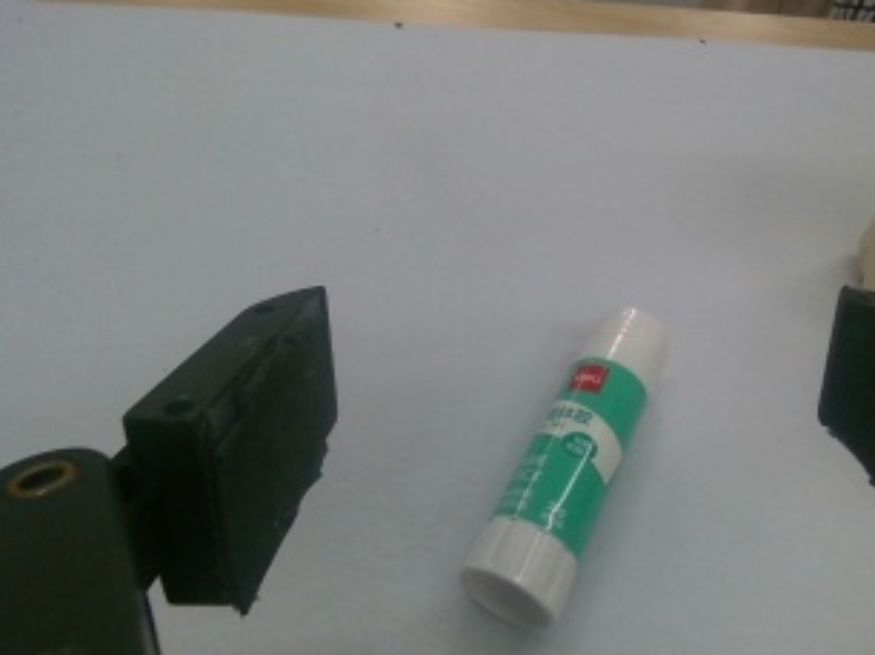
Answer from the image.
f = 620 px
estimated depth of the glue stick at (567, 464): 16 centimeters
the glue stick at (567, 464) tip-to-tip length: 10 centimeters
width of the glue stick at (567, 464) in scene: 2 centimeters
